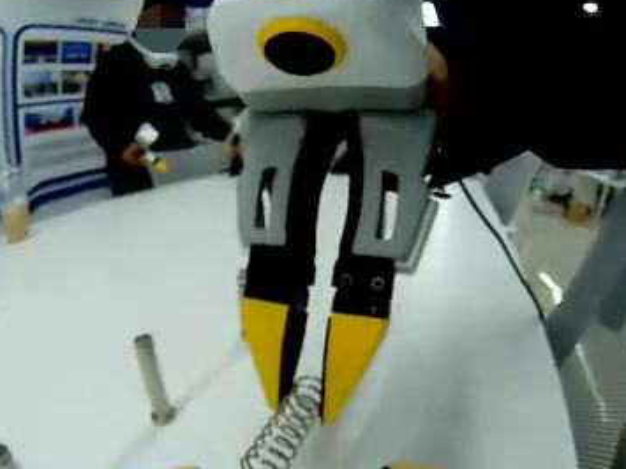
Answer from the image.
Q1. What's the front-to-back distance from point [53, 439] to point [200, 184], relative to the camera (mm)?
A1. 1147mm

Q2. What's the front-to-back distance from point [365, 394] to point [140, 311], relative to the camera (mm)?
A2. 114mm

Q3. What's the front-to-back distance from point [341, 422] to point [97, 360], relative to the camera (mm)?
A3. 53mm

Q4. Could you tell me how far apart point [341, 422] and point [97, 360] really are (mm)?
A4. 198mm

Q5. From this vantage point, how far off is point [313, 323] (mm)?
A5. 318mm

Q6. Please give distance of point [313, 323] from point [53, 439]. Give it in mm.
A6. 227mm

